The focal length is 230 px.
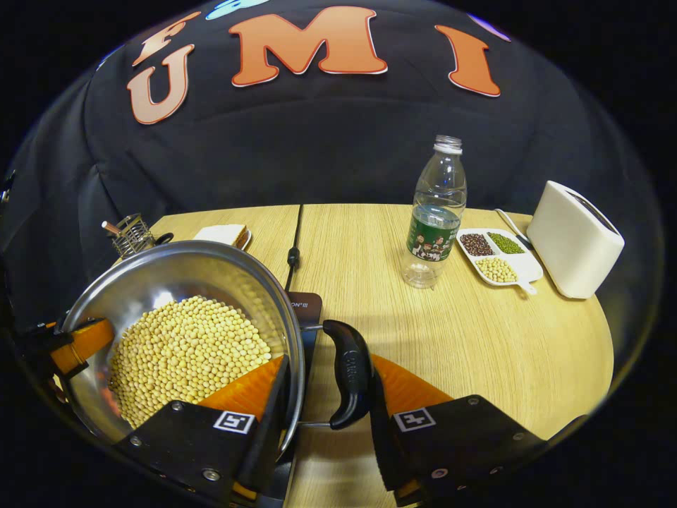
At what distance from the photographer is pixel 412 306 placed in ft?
0.976

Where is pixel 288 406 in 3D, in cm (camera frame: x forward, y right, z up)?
(9.2, -2.4, -8.8)

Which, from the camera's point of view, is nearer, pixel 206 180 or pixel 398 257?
pixel 398 257

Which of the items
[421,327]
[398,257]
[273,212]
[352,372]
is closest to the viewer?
[352,372]

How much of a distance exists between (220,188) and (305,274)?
49.0 centimetres

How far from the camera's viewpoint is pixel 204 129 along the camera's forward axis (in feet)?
1.626

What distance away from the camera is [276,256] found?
0.400m

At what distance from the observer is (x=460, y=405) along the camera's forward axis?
0.061 meters

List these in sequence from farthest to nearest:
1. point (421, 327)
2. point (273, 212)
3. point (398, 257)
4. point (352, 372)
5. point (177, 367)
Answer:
point (273, 212), point (398, 257), point (421, 327), point (177, 367), point (352, 372)

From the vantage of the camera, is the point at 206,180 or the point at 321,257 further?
the point at 206,180

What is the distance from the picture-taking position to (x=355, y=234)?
446 millimetres

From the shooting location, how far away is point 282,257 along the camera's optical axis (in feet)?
1.300

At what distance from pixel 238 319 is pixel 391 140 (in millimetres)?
544

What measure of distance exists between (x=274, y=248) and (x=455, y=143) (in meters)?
0.353

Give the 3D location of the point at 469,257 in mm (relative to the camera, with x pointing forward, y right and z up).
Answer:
(365, 231, -2)

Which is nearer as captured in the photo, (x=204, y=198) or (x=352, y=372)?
(x=352, y=372)

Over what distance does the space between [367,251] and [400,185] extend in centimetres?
30.0

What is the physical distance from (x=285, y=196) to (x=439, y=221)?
49.4cm

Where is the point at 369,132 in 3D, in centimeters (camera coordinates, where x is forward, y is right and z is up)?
(49.4, 8.3, 33.7)

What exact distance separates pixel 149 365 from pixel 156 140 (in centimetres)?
72.7

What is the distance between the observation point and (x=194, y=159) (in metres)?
0.549

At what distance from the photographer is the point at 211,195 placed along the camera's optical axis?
25.11 inches

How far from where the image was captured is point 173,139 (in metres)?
0.488
